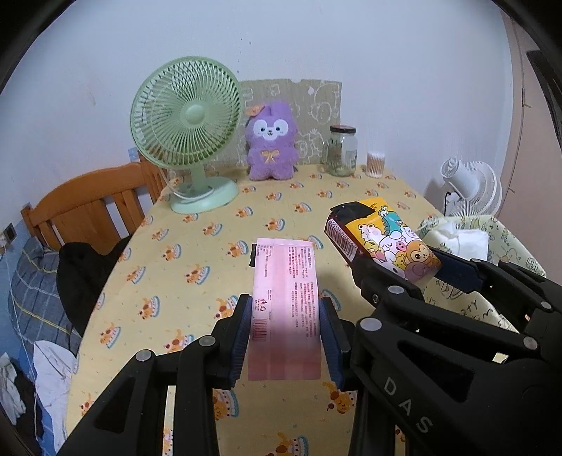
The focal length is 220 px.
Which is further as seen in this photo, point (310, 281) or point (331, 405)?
point (331, 405)

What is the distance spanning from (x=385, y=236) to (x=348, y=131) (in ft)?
1.592

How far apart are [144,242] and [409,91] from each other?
35.28 inches

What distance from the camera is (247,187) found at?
53.6cm

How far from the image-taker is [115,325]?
8.64 inches

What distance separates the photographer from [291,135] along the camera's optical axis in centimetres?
52.1

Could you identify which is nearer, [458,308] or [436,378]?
[436,378]

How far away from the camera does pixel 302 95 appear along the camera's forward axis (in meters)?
0.522

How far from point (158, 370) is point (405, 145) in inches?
34.07

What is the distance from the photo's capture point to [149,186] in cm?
58.1

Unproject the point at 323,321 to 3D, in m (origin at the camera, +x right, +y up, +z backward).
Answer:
(0.020, -0.037, -0.100)

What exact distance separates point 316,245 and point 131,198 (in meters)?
0.647

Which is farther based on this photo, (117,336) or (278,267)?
(117,336)

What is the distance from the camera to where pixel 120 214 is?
624 millimetres

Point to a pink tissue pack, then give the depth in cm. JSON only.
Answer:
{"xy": [285, 298], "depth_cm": 12.2}

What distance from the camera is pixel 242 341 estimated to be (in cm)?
8.7

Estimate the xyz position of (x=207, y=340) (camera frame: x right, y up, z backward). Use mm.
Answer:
(-29, -36, -73)

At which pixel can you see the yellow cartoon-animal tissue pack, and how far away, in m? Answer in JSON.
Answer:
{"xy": [383, 242], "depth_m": 0.123}

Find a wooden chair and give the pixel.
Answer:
(91, 207)

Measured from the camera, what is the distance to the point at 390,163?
0.683 metres
